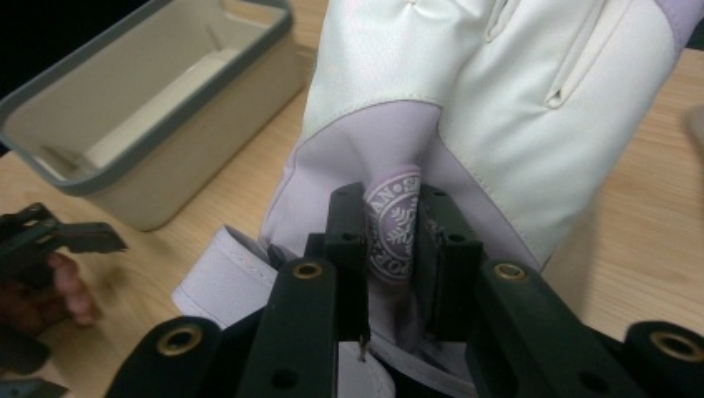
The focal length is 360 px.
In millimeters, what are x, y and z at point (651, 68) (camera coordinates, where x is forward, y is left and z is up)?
(94, -79, 34)

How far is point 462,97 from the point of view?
0.095 meters

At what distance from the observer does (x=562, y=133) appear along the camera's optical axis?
0.099 meters

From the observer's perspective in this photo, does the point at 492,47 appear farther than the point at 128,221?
No

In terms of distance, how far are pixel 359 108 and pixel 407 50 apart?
0.018m

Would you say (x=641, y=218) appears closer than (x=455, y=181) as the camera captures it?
No

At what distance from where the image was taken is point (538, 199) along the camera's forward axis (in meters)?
0.107

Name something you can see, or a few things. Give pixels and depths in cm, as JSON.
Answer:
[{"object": "white glove", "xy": [497, 92], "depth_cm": 9.6}]

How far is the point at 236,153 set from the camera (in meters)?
0.375

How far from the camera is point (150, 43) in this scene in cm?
42.7

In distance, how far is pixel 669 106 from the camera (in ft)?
1.038

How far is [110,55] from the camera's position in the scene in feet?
1.310

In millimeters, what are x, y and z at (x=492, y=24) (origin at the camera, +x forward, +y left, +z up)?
(88, -35, 43)

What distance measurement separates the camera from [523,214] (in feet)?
0.354

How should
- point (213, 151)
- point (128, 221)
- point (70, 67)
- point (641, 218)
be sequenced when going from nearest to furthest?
point (641, 218) < point (128, 221) < point (213, 151) < point (70, 67)

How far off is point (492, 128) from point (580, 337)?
62 mm

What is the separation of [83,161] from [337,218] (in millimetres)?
445

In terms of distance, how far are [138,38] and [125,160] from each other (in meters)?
0.226
